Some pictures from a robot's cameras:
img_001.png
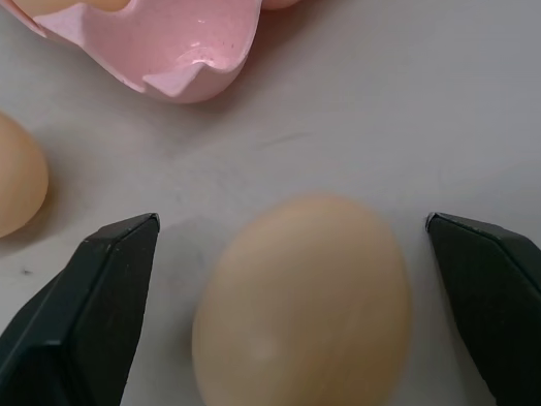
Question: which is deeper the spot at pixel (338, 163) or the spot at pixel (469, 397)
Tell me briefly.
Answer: Farther: the spot at pixel (338, 163)

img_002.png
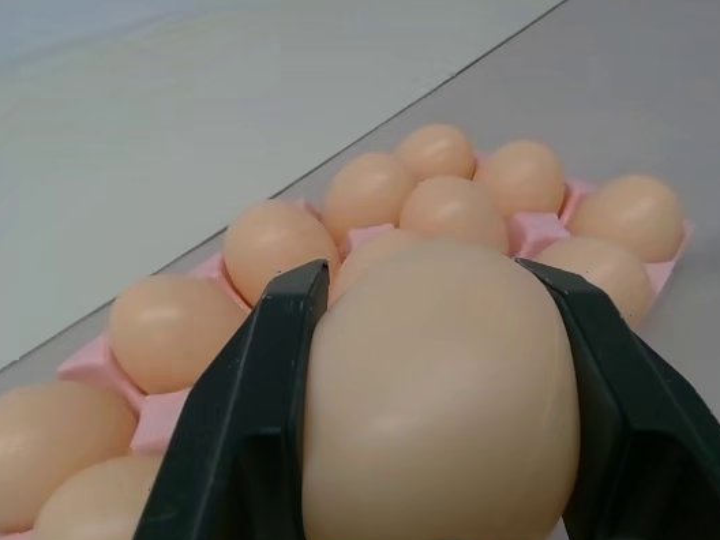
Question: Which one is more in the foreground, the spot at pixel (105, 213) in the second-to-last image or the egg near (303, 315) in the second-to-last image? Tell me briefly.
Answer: That would be the egg near (303, 315) in the second-to-last image.

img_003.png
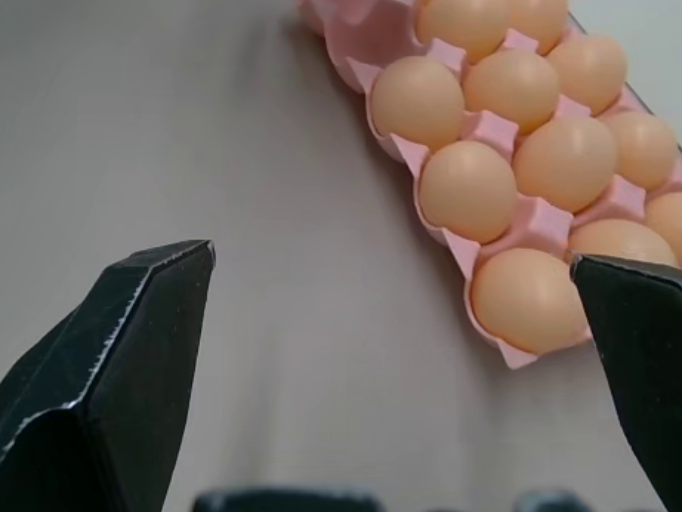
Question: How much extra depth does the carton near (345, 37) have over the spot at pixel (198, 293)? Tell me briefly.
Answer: 180 millimetres.

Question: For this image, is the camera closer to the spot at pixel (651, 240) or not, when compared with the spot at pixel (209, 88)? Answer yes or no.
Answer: yes

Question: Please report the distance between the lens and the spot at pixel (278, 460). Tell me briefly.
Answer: 198 millimetres or so.

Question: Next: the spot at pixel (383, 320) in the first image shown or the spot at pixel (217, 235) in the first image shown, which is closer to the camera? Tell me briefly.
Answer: Should be the spot at pixel (383, 320) in the first image shown.

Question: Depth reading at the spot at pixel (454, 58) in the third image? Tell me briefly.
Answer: Looks like 264 millimetres.

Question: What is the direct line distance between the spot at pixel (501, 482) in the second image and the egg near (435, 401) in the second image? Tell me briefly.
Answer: I'd say 12 millimetres.

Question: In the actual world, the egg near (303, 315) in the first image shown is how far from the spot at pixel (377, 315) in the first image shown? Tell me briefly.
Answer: approx 14 millimetres

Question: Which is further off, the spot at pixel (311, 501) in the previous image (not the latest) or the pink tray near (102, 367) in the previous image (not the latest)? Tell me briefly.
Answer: It's the pink tray near (102, 367) in the previous image (not the latest).

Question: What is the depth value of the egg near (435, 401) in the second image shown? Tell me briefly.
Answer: Looks like 63 millimetres.

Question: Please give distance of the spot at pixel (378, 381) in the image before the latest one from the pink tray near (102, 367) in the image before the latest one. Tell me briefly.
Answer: Around 129 millimetres.

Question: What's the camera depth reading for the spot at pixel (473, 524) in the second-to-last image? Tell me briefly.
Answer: It's about 62 millimetres away.

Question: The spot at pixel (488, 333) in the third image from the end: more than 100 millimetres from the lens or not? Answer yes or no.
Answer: no

